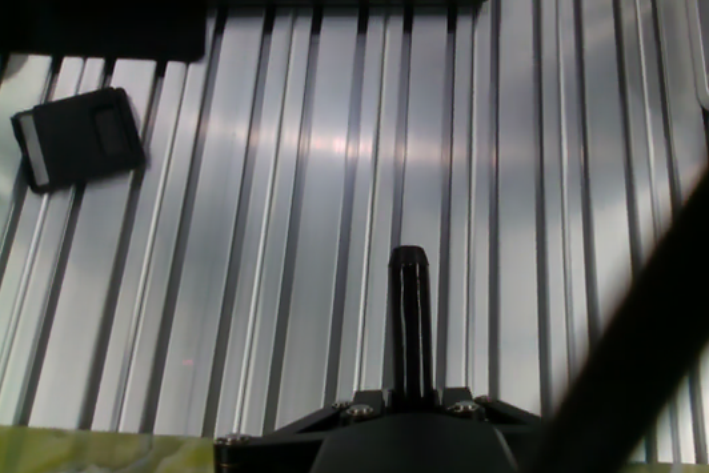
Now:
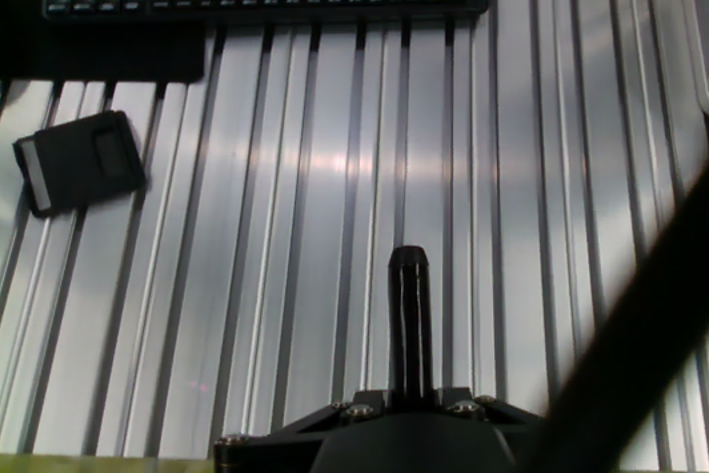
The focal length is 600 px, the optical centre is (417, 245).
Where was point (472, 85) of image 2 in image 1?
[474, 73]
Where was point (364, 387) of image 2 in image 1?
[359, 376]
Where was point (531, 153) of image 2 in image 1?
[530, 143]
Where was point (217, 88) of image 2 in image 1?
[218, 68]
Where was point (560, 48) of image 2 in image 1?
[563, 38]
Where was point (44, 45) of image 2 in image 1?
[44, 19]
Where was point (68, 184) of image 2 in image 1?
[67, 160]
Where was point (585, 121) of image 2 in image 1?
[585, 113]
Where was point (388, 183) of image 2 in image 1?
[387, 168]
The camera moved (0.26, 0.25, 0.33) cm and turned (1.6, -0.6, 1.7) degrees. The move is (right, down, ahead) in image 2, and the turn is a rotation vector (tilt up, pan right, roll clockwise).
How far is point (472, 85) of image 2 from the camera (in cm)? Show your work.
Same point in image 1: (474, 73)
Lens distortion: small
With the camera's turn undone = (474, 73) rotated by (-1.6, 0.6, -1.7) degrees = (475, 89)
Shift in y = 89 - 85 = 4 px, too small to triangulate
Estimated depth ≈ 53.9 cm
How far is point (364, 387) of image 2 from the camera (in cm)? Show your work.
Same point in image 1: (359, 376)
Lens distortion: small
With the camera's turn undone = (359, 376) rotated by (-1.6, 0.6, -1.7) degrees = (369, 395)
Shift in y = 395 - 387 = 8 px, too small to triangulate
Estimated depth ≈ 43.7 cm
